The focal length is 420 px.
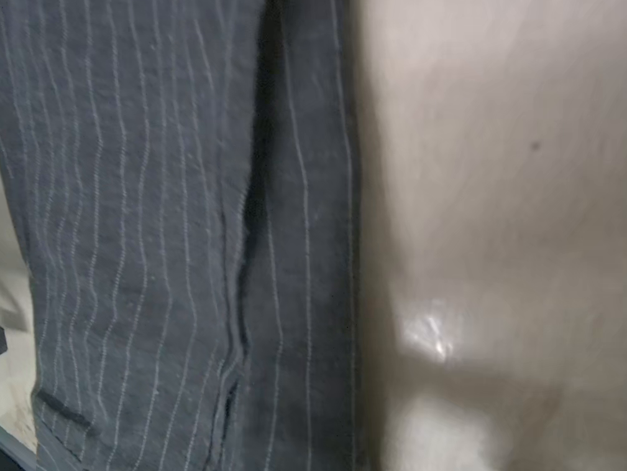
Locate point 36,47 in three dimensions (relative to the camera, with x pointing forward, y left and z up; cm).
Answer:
(15.5, 9.8, 6.2)

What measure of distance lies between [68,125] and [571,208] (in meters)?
0.157

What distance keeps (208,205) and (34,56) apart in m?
0.097

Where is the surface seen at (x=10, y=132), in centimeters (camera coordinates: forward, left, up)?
(18.3, 12.9, 4.0)

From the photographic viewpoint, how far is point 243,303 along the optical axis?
112 mm

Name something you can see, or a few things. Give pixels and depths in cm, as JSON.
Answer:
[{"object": "shirt", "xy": [148, 191], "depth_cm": 13.1}]

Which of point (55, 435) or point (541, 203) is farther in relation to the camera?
point (55, 435)

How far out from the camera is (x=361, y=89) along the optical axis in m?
0.105

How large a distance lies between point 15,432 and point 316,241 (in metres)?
0.334

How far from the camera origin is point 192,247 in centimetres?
12.3

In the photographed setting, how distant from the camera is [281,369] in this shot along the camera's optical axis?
0.355 ft

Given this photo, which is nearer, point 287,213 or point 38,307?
point 287,213

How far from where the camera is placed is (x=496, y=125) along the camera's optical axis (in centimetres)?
9.0

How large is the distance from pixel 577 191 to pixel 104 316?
5.90 inches

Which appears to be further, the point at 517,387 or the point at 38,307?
the point at 38,307

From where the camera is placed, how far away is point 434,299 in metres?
0.103

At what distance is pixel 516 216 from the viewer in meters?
0.090

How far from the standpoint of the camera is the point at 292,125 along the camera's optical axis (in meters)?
0.100
